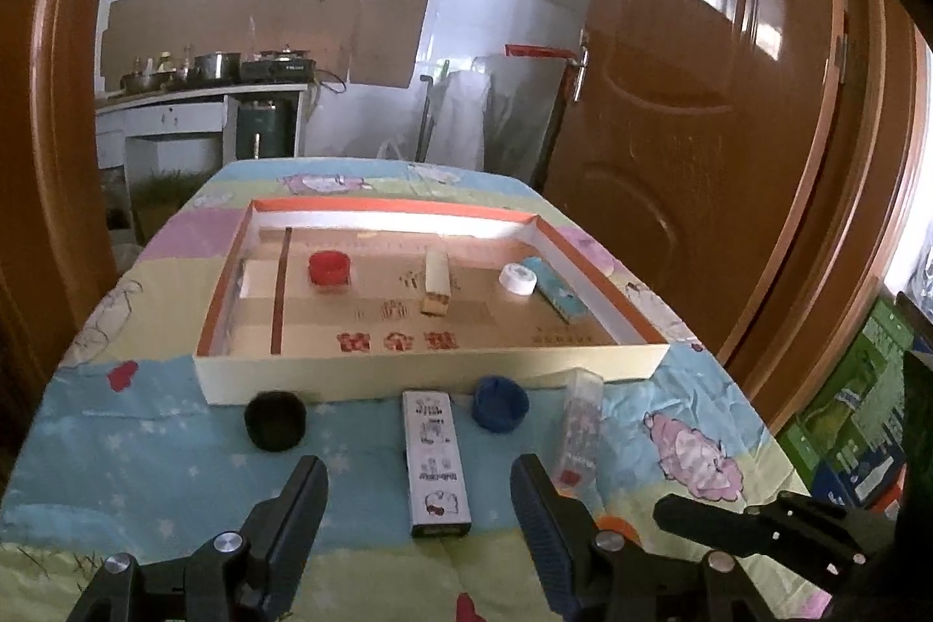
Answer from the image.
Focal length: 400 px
Moving the blue cap at 499,402 toward the black cap at 276,416: is that a move to the left or to the right in this view?
left
Is the white cap at 518,279 down or up from the black cap at 276,416, going by the image?
up
Does the width of the blue cap at 499,402 fall short of 2.3 in?
yes
Moving the white cap at 518,279 so it sits at the black cap at 276,416: farther from the camera, or closer to the camera?
closer
The black cap at 276,416 is the destination. Which way should the white cap at 518,279 be pushed: left or right?
left
When the blue cap at 499,402 is moved to the white cap at 518,279, is the motion up or down in the image?
up
Tell me whether the white cap at 518,279 has to head closer to the camera or farther from the camera to reach the blue cap at 499,402.
closer
